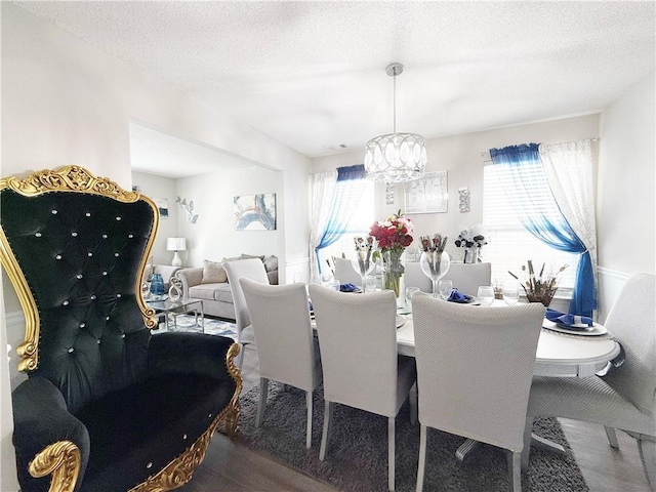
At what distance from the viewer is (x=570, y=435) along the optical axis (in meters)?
1.74

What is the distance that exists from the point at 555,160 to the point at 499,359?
3.19m

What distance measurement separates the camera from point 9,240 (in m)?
1.26

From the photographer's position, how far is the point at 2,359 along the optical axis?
86 centimetres

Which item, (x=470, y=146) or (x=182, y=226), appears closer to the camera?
(x=470, y=146)

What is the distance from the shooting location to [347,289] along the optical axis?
86.0 inches

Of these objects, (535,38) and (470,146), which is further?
(470,146)

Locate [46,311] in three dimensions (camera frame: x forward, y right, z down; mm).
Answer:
(1348, -1357, 314)

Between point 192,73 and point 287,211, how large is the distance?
2175 millimetres

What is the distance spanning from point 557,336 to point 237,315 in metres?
2.12

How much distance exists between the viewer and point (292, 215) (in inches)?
169

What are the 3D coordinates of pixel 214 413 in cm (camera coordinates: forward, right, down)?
(144, -58, 86)

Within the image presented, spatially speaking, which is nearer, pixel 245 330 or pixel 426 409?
pixel 426 409

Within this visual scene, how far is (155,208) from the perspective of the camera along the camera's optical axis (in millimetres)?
1827

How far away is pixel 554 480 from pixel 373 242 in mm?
1593

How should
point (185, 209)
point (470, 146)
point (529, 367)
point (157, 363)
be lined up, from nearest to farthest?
point (529, 367), point (157, 363), point (470, 146), point (185, 209)

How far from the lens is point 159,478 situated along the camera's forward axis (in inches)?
46.9

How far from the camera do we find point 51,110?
1.66 metres

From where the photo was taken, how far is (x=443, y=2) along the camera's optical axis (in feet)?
5.02

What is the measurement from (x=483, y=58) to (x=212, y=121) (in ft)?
7.95

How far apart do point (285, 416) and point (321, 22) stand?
2571 mm

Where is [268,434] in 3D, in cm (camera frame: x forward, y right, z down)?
(179, -39, 121)

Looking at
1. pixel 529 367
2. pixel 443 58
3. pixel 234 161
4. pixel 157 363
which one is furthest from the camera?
pixel 234 161
